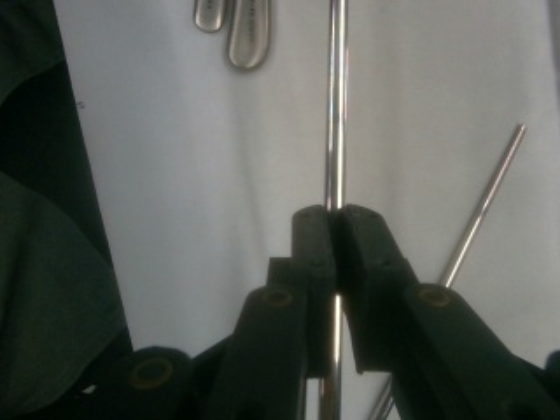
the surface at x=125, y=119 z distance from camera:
16.7 cm.
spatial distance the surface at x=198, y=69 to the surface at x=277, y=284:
12.5 cm.
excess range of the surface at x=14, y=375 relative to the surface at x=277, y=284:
16.2 cm.
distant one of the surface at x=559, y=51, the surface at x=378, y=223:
The surface at x=559, y=51.
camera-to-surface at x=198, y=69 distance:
16.8 cm.
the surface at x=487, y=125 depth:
18.0 cm.
